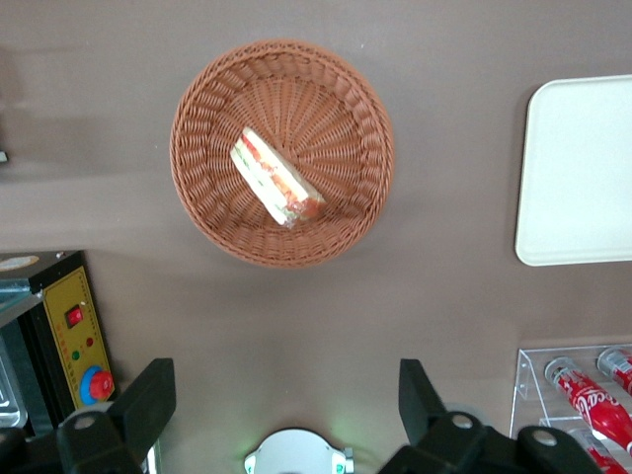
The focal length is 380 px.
Q: For the part of the round reddish-brown wicker basket at pixel [207, 109] to be kept by the crop, which half of the frame should be trimmed off, right or left?
[a] left
[b] right
A: b
Q: Which side should I shove the round reddish-brown wicker basket at pixel [207, 109] from, right or left, so it slides out of the frame across the closer side edge?
[a] left
[b] right
A: b
